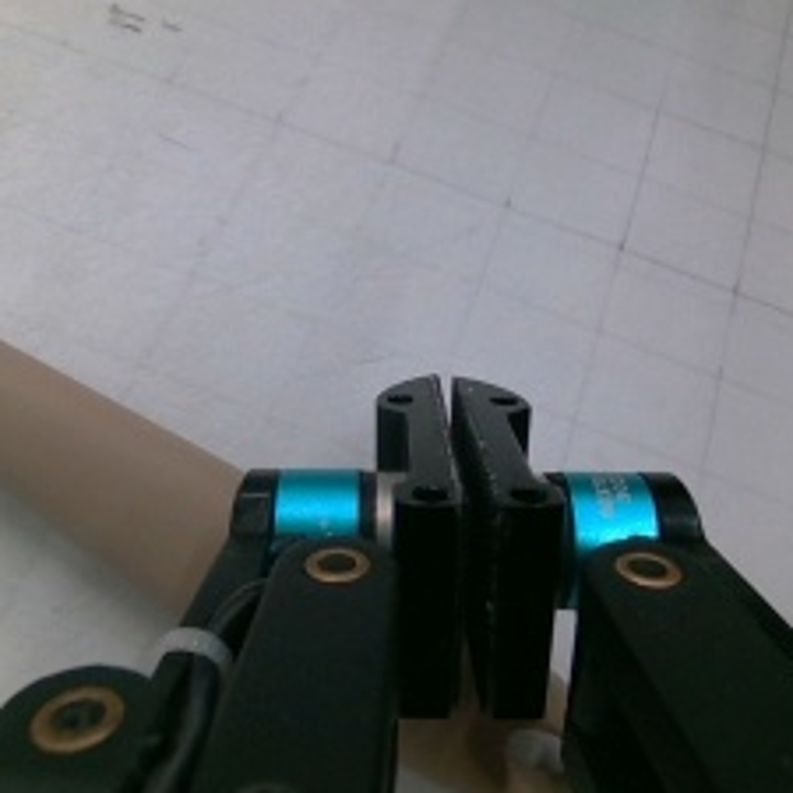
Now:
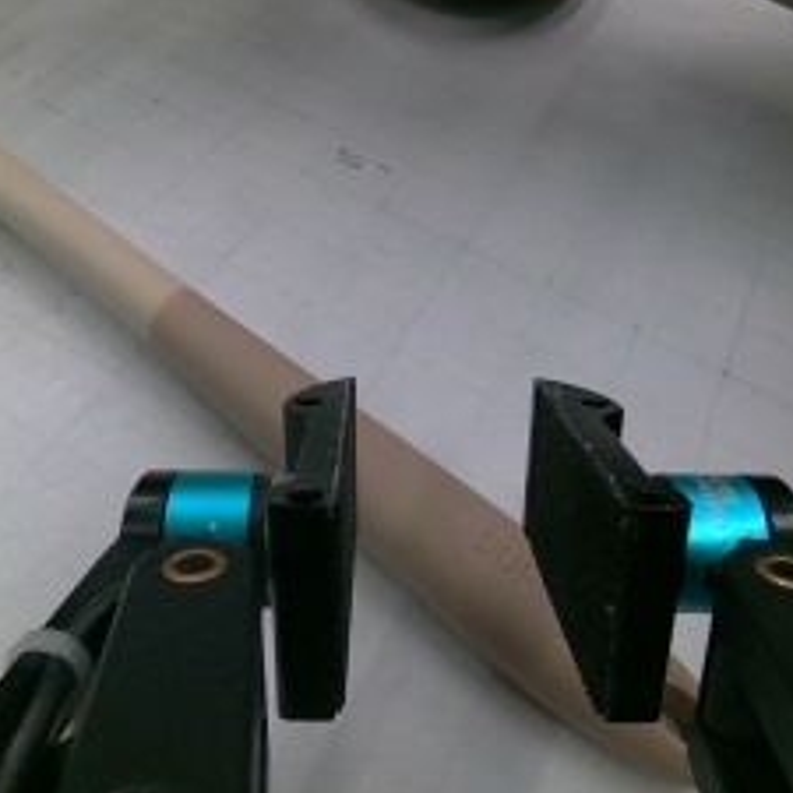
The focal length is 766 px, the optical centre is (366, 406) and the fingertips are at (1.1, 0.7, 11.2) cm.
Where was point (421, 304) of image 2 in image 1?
[225, 208]
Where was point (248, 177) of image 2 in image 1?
out of view
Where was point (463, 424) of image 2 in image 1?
[284, 366]
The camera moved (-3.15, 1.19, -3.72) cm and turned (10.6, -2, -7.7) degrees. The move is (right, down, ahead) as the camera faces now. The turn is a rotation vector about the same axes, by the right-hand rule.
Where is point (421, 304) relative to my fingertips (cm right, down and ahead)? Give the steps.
Match in image 1: (225, 208)
Lens distortion: small
Corrected for the turn = (225, 208) rotated by (-10.6, 2, 7.7) degrees = (274, 340)
Parallax in x = 274 - 421 = -147 px
Pixels from centre = 274 - 366 = -92 px
Depth = (focal length · move right - pixels from centre · move ahead) / parallax = (766 · (-3.15) - (-92) · (-3.72)) / (-147) = (-2412.9 - 342.24) / (-147) = -2755.14 / (-147) = 18.7 cm
Right of the camera = (x - centre x) · depth / focal length = (421 - 366) · 18.7 / 766 = 1.3 cm
Down from the camera = (y - centre y) · depth / focal length = (304 - 406) · 18.7 / 766 = -2.5 cm
Offset = (right, down, depth) - fingertips = (1.3, -2.5, 18.7) - (1.1, 0.7, 11.2) = (0.2, -3.2, 7.5) cm
Between the fingers? no
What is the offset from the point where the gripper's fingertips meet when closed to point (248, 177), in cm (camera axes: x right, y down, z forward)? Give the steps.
Match in image 1: out of view, so can't triangulate
Depth by eye ≈ 20.4 cm
Right of the camera = (x - centre x) · depth / focal length = (248 - 366) · 20.4 / 766 = -3.1 cm
Down from the camera = (y - centre y) · depth / focal length = (177 - 406) · 20.4 / 766 = -6.1 cm
Offset = (right, down, depth) - fingertips = (-3.1, -6.1, 20.4) - (1.1, 0.7, 11.2) = (-4.2, -6.8, 9.2) cm
Between the fingers? no
